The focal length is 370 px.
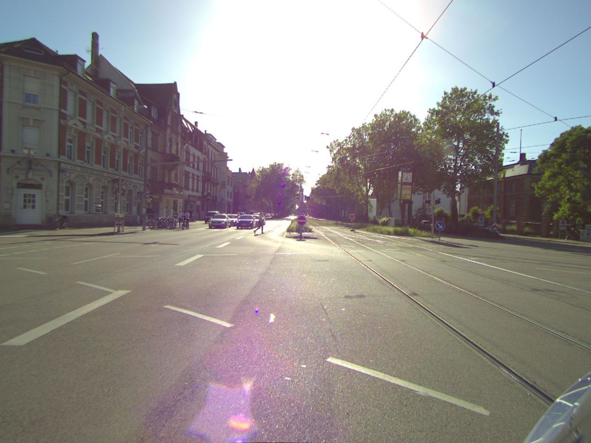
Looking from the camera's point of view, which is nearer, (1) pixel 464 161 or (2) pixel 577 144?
(2) pixel 577 144

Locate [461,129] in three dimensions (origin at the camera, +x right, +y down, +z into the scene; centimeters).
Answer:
(1828, -984, 4172)

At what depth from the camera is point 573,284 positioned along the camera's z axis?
916 centimetres

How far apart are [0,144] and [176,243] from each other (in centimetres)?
1695

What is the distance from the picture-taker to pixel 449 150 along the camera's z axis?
44.5m

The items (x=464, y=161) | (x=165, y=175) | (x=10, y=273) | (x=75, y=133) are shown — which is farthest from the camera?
(x=464, y=161)

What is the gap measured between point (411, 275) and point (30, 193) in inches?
1037

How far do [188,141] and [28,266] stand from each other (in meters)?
50.0

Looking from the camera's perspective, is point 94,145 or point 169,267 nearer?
point 169,267

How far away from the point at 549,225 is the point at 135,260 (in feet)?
166

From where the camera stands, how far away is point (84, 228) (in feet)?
82.9

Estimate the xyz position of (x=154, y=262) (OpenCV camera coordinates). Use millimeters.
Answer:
(-3929, 1100, 9989)

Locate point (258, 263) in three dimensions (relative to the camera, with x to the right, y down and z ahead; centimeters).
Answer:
(-107, 116, 1042)

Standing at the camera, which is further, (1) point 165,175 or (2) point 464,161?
(2) point 464,161

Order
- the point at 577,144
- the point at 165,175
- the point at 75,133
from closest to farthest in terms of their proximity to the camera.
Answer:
the point at 75,133 < the point at 577,144 < the point at 165,175

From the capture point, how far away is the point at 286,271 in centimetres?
912

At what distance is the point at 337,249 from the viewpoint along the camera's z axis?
1542 centimetres

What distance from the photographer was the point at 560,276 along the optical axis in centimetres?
1035

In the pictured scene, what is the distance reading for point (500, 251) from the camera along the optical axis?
17.8 meters

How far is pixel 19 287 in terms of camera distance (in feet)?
21.1

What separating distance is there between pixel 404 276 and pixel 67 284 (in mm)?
7496

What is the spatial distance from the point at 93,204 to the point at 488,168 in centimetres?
4210

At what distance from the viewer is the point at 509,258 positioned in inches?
569
